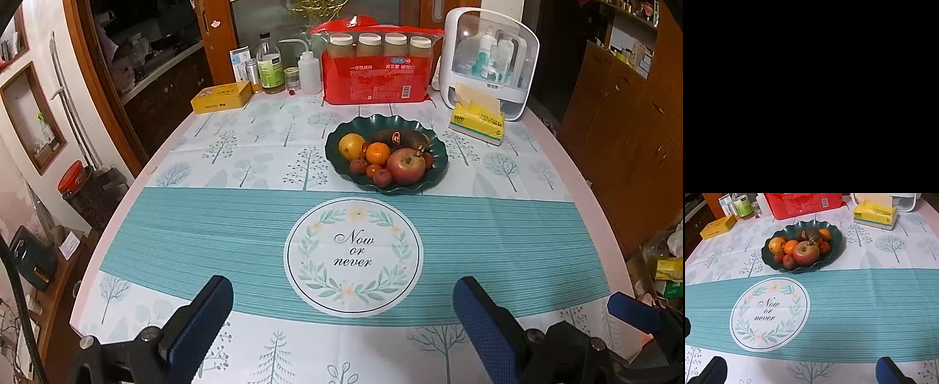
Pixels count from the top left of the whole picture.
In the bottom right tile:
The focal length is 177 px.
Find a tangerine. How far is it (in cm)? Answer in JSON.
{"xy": [791, 247], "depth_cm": 46.4}
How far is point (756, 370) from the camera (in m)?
0.328
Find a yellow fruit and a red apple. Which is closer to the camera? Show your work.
Yellow fruit: at (776, 244), depth ~ 47.7 cm
Red apple: at (807, 253), depth ~ 40.8 cm
Depths: 40.8 < 47.7
Answer: red apple
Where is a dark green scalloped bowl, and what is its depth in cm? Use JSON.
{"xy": [837, 240], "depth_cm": 47.0}
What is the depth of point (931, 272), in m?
0.347
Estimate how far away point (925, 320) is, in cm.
29.1
